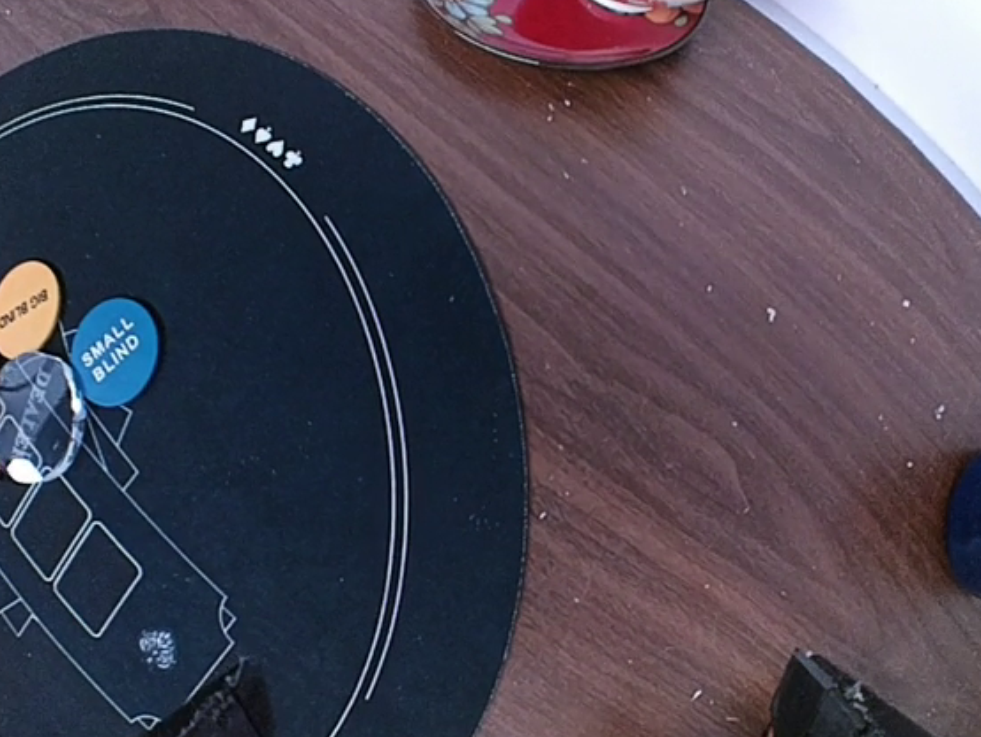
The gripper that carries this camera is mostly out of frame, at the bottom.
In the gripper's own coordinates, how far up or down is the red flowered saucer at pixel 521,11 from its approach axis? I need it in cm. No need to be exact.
Up: 15 centimeters.
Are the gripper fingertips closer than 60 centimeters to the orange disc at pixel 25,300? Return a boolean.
True
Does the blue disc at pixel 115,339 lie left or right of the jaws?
Left.
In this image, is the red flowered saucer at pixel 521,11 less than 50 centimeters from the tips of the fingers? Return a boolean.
True
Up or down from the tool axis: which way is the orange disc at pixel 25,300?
Up.
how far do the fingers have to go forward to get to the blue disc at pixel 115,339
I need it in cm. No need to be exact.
Roughly 15 centimeters.
